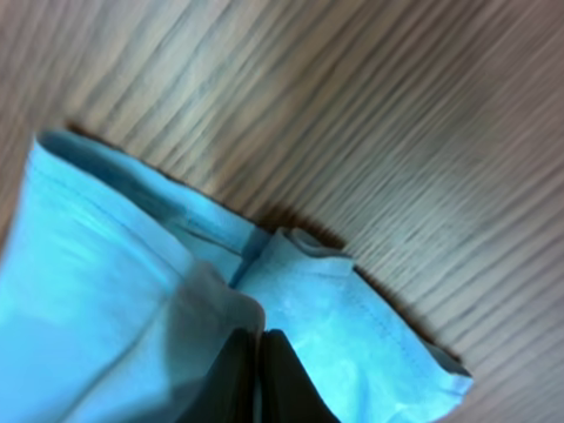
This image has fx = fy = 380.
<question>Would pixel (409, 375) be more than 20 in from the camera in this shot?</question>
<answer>No</answer>
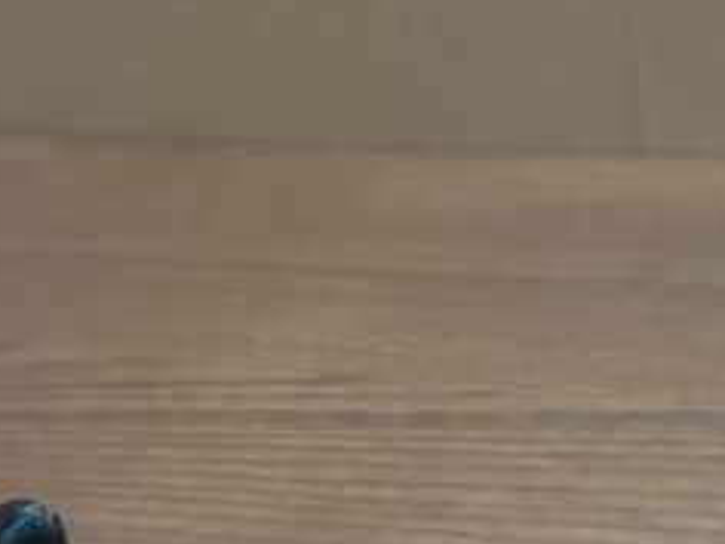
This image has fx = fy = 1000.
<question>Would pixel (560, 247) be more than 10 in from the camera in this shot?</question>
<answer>Yes</answer>
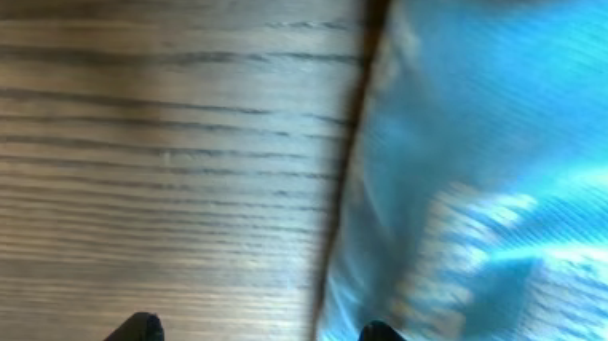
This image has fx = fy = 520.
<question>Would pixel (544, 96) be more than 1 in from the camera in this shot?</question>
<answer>Yes</answer>
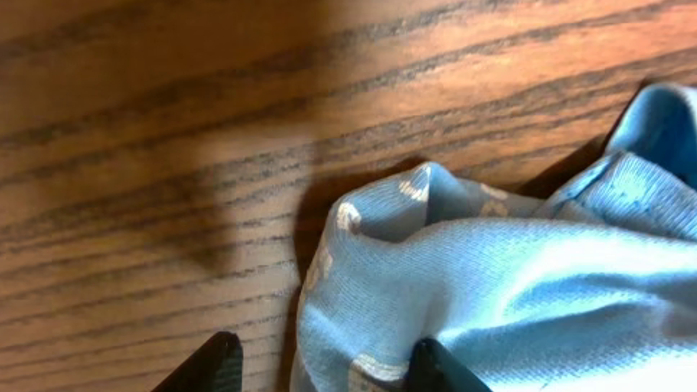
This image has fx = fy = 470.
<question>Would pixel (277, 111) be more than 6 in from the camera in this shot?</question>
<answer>No</answer>
